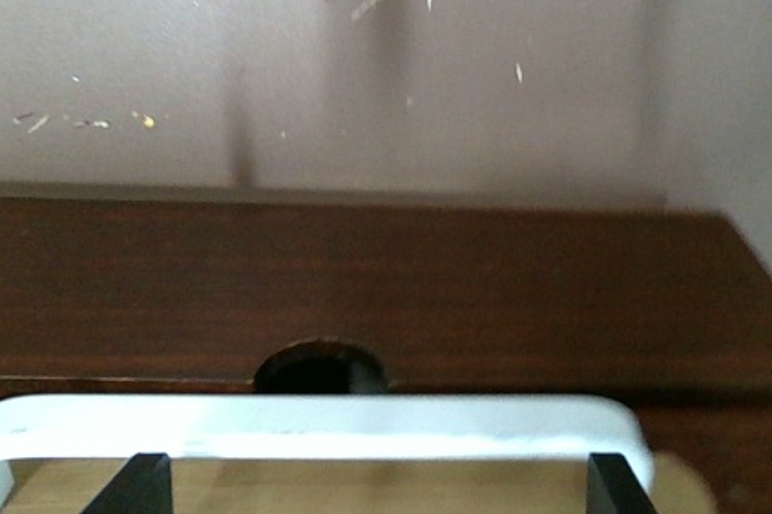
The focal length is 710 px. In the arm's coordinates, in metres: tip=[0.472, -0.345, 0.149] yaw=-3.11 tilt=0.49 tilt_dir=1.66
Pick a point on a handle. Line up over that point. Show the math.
Handle: at (294, 431)
Going straight down, the gripper lands at: (386, 150)
Gap right in the picture ≈ -0.019 m
Gap up in the picture ≈ 0.013 m, ignoring height (the point only appears below the landing spot because of the viewpoint)
Picture right, in the arm's axes = (cos(yaw), sin(yaw)) = (cos(-3.11), sin(-3.11)) = (-1.000, -0.032)
Picture up, in the arm's axes = (-sin(yaw), cos(yaw)) = (0.032, -1.000)
Move = gap right * picture right + gap up * picture up = -0.019 * (-1.000, -0.032) + 0.013 * (0.032, -1.000) = (0.019, -0.012) m
Target = tip + move = (0.472, -0.345) + (0.019, -0.012) = (0.491, -0.357) m
Distance to move = sqrt(0.019^2 + (-0.012)^2) = 0.022 m
Lined up before the move (within 0.02 m)? 0.022 >= 0.02, so no
